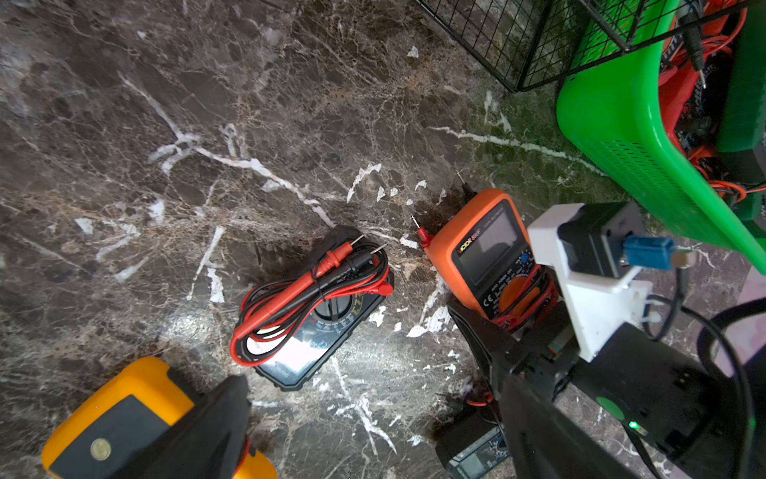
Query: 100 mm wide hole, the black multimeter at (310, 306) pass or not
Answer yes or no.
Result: yes
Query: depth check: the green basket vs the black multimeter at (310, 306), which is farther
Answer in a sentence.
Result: The green basket, it's more distant.
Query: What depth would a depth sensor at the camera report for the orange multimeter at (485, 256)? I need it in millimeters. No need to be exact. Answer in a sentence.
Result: Its depth is about 223 mm.
